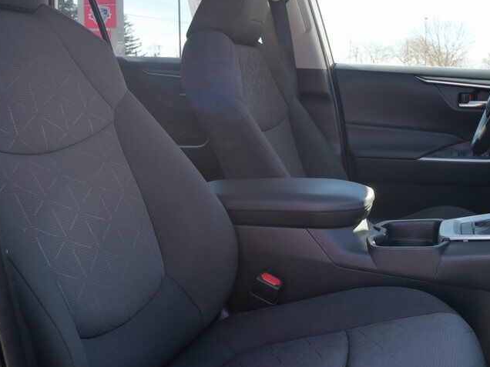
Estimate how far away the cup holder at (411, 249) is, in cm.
102.7
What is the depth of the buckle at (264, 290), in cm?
96.2
